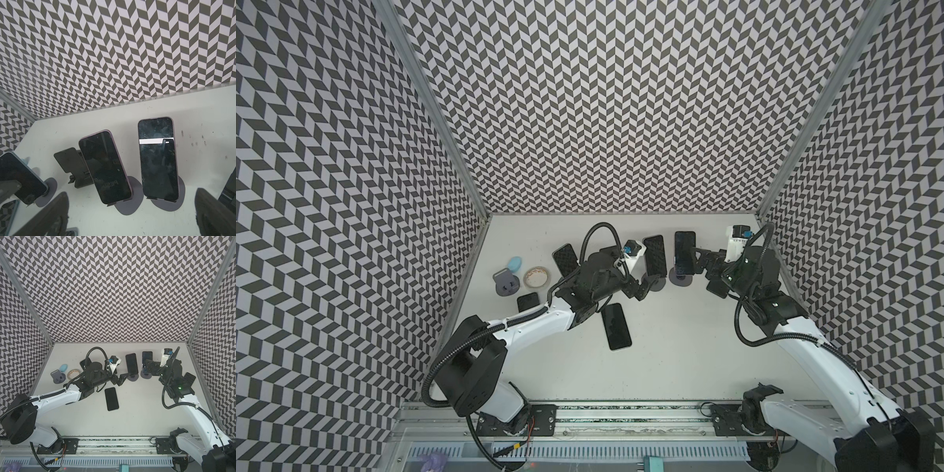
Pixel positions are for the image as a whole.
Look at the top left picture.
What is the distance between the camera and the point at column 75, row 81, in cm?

56.2cm from the camera.

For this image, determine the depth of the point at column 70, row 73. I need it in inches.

The point at column 70, row 73 sits about 21.2in away.

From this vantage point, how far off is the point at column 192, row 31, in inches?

13.9in or so.

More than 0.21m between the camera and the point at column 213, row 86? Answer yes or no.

yes

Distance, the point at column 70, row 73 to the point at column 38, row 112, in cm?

Around 38.2cm.

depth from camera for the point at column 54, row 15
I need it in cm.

Approximately 40.6cm.

